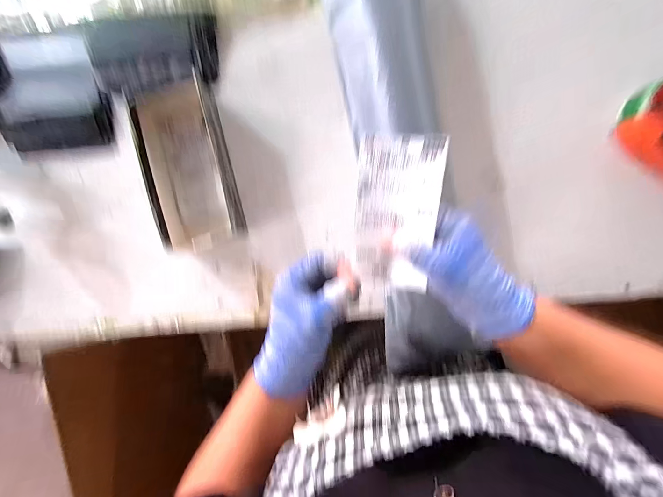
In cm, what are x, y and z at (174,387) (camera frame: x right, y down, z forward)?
(-53.0, 46.8, 104.4)

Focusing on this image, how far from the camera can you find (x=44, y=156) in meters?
0.47

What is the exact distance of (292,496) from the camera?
0.20 metres

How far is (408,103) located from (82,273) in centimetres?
53.4

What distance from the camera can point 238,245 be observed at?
1.489 feet

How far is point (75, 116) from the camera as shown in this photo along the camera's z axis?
1.507ft

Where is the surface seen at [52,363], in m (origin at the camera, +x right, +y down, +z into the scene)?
(-0.609, 0.251, 0.676)

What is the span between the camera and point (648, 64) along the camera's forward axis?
15.73 inches

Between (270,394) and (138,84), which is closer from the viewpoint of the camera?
(270,394)

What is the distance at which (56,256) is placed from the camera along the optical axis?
47.5 centimetres

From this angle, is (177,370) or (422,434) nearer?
(422,434)

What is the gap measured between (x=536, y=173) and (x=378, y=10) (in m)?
0.31

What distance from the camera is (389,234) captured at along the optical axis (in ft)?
0.96

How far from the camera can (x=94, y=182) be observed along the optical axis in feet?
1.52

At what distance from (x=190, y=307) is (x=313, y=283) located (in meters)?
0.27

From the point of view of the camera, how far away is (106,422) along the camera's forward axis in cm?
82.3

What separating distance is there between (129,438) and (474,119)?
1.14 metres

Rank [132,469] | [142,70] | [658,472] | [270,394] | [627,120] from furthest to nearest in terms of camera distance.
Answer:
[132,469] → [142,70] → [627,120] → [270,394] → [658,472]

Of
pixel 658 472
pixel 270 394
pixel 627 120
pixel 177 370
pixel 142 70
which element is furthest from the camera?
pixel 177 370

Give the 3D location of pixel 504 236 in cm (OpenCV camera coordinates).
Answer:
(23.8, -1.6, 42.7)

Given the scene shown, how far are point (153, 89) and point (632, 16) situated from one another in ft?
2.14

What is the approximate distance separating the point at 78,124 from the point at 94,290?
25.2cm

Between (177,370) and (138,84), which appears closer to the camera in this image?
(138,84)
